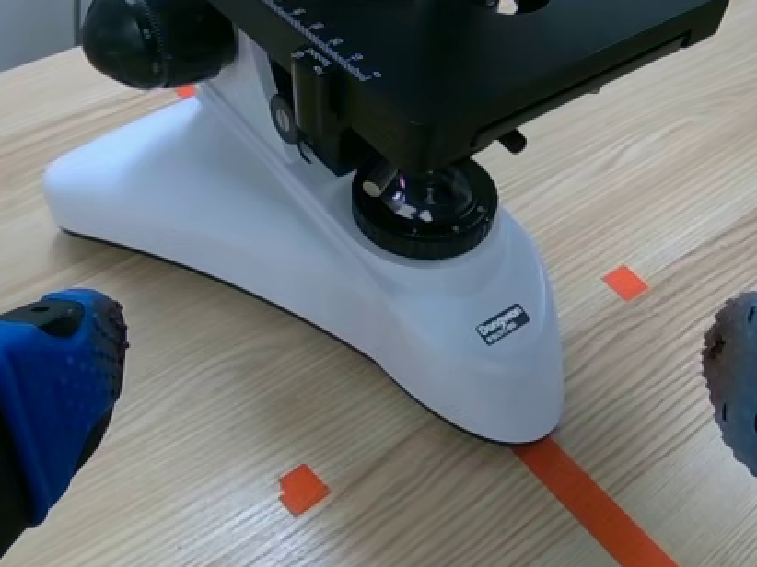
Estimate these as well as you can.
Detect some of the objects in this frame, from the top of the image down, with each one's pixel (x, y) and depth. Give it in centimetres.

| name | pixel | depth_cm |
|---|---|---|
| orange tape | [623, 280] | 40.4 |
| orange tape | [302, 490] | 32.4 |

